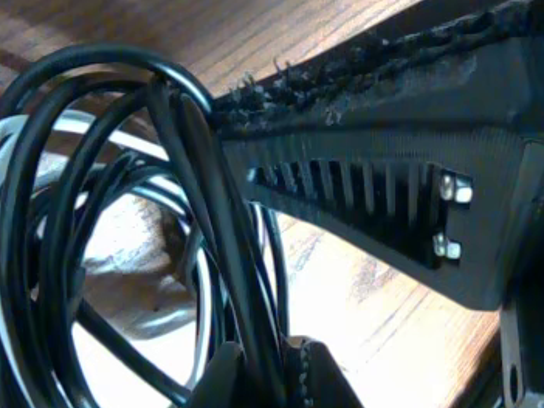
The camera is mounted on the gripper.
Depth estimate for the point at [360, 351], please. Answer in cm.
25.8 cm.
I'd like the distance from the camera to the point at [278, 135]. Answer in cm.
10.6 cm.
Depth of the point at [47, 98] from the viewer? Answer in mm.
115 mm.
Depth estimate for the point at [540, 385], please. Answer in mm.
89 mm.
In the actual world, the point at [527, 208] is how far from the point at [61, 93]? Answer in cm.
10.0 cm.
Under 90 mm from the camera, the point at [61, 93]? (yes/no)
No.
